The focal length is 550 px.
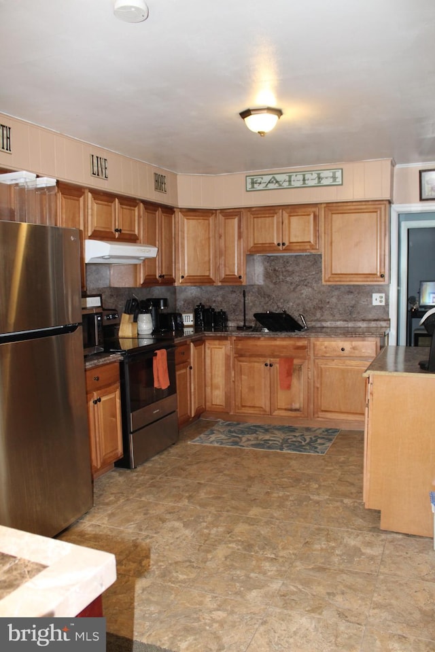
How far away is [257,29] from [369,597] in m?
2.48

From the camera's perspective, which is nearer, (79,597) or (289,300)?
(79,597)

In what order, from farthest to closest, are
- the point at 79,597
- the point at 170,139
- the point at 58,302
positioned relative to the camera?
the point at 170,139 → the point at 58,302 → the point at 79,597

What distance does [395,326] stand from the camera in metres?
5.33

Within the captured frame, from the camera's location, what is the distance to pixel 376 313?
210 inches

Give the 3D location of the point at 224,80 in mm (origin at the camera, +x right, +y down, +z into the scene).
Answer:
(37, -1274, 2838)

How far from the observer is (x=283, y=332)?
16.6 ft

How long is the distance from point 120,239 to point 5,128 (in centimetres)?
139

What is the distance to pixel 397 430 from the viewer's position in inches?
116

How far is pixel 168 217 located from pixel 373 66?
2.82 m

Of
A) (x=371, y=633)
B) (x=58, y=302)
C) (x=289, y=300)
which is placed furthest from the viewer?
(x=289, y=300)

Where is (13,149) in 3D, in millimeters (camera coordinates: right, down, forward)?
(-1223, -1058, 3273)

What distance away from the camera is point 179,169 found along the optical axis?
5.11m

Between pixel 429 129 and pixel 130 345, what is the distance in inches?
105

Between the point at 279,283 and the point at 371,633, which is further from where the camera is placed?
the point at 279,283

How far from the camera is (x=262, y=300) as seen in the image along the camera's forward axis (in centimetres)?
575

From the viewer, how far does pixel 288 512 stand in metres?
3.28

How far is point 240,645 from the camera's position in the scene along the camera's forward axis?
83.0 inches

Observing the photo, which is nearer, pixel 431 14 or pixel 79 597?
pixel 79 597

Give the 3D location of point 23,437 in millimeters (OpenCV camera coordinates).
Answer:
(-958, 550, 2697)

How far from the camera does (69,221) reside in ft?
12.6

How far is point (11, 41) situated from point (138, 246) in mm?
2146

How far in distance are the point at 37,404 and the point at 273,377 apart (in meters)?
2.73
